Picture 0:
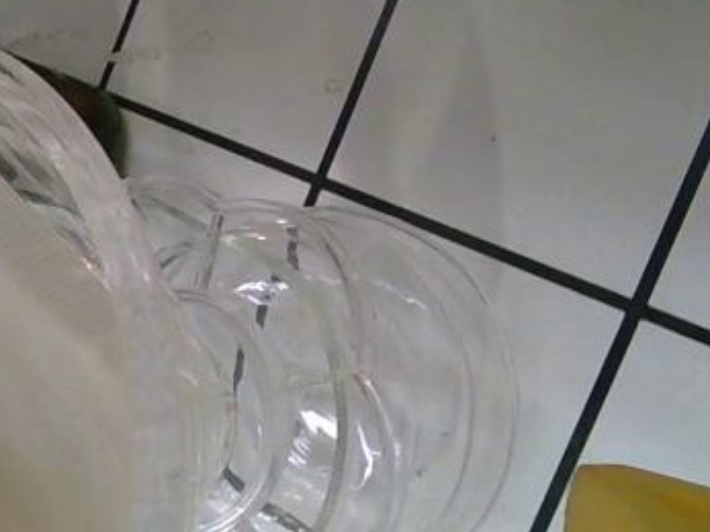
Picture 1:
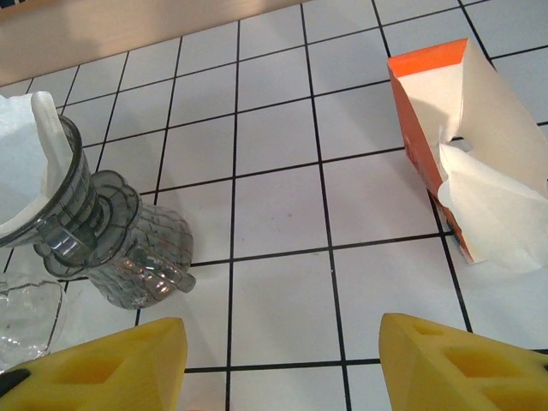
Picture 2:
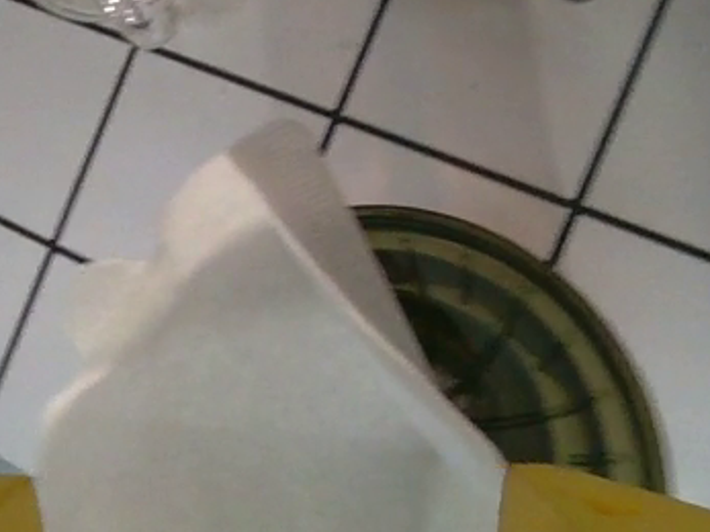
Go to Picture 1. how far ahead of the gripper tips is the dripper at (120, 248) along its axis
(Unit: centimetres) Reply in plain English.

15.2 centimeters ahead.

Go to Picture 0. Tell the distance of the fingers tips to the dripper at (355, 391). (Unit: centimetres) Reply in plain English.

About 15.3 centimeters straight-line.

